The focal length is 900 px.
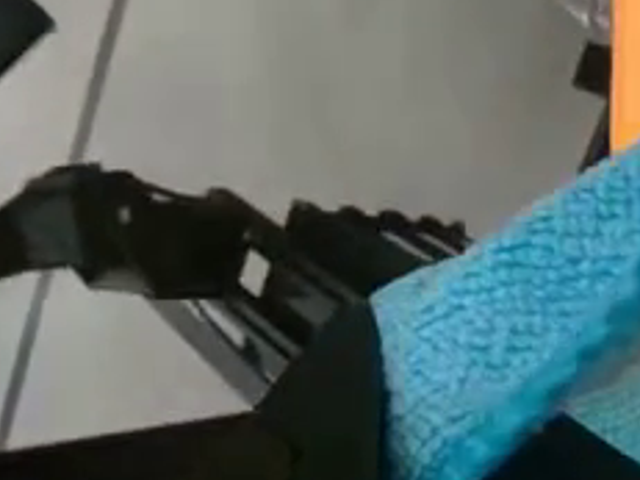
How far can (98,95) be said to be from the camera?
7.798 ft

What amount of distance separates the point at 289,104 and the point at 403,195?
0.362 m

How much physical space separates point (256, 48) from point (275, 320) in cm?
141.3

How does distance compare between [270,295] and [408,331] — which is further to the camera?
[270,295]

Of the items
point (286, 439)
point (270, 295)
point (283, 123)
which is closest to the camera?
point (286, 439)

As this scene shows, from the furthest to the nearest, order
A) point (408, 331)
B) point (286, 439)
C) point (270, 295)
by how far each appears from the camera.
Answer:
point (270, 295), point (408, 331), point (286, 439)

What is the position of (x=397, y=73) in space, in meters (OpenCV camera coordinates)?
(0.141, -0.308, 1.651)

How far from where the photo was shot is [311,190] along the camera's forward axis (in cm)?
180.7

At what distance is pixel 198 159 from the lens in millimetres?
2068

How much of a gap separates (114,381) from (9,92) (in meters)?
1.021

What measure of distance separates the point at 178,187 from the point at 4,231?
1611 millimetres

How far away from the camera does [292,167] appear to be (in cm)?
184.8

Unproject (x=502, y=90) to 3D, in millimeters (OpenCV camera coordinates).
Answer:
(302, -249, 1490)

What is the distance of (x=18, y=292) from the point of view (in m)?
2.659

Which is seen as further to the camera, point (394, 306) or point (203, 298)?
point (203, 298)

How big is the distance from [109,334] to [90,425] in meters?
0.257

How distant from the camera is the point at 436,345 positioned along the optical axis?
0.089m

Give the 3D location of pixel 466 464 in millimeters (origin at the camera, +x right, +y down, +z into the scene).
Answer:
(11, 17, 72)

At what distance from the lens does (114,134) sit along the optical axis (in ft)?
7.599

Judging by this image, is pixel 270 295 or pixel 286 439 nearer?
pixel 286 439

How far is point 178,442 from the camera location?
0.316 meters

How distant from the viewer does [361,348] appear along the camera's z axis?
0.092 meters

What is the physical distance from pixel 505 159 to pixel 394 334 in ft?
4.687
